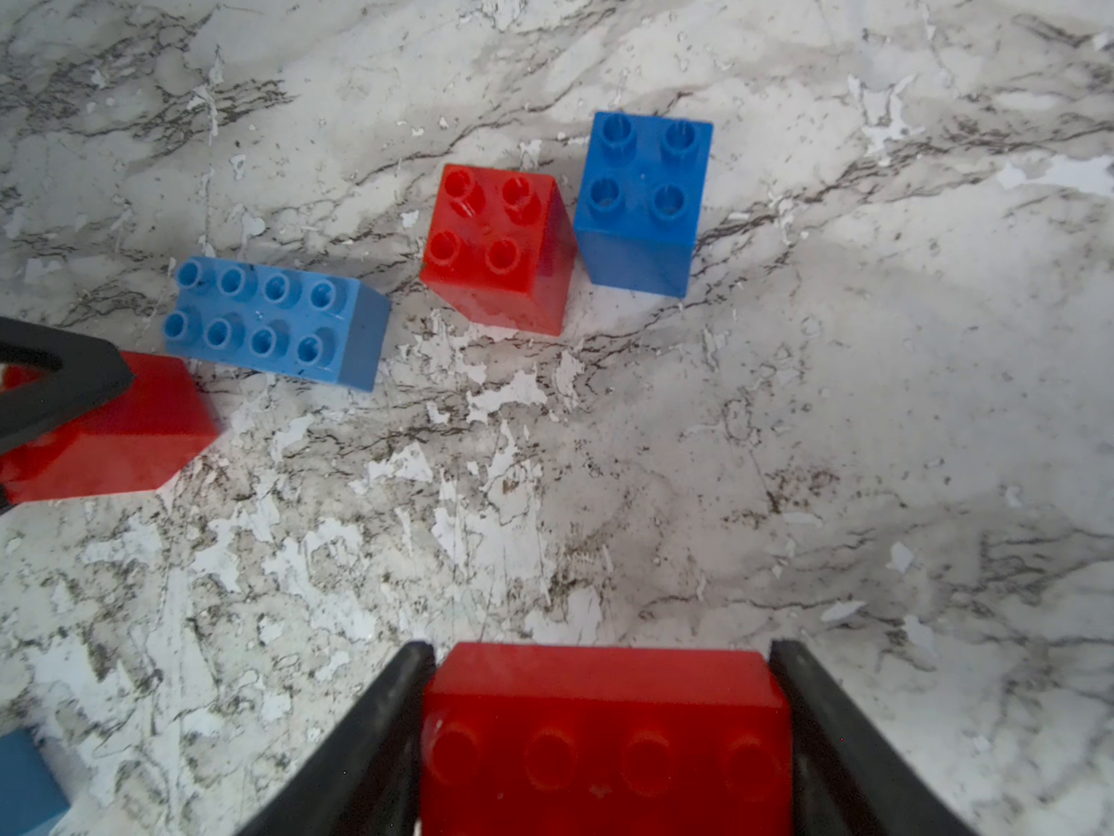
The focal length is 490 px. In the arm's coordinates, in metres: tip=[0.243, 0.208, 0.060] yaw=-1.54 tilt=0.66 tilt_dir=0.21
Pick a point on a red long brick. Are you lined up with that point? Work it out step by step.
Red long brick: at (606, 727)
Spot straight below the gripper: (592, 676)
Offset right in the image ≈ 0.006 m
Offset up in the image ≈ 0.004 m
Image right, in the arm's axes = (cos(yaw), sin(yaw)) = (cos(-1.54), sin(-1.54)) = (0.031, -1.000)
Image up, in the arm's axes = (-sin(yaw), cos(yaw)) = (1.000, 0.031)
Move = offset right × image right + offset up × image up = 0.006 × (0.031, -1.000) + 0.004 × (1.000, 0.031) = (0.004, -0.006) m
New position = tip + move = (0.243, 0.208) + (0.004, -0.006) = (0.247, 0.202) m
Length of the move = √(0.004² + (-0.006)²) = 0.007 m
Lined up (within 0.02 m)? 0.007 < 0.02, so yes
